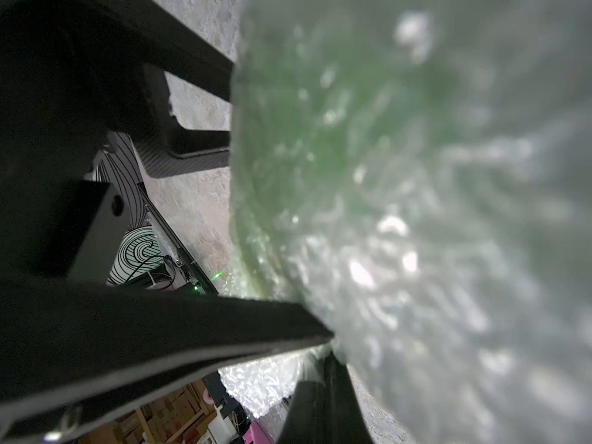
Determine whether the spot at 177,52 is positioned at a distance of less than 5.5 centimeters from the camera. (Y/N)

N

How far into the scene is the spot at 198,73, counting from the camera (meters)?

Approximately 0.099 meters

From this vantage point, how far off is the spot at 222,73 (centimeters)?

Approximately 9.9 centimeters

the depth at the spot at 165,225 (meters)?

Approximately 0.558 meters

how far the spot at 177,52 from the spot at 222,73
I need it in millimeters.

Approximately 15 millimeters

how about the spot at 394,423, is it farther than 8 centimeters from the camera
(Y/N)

Y

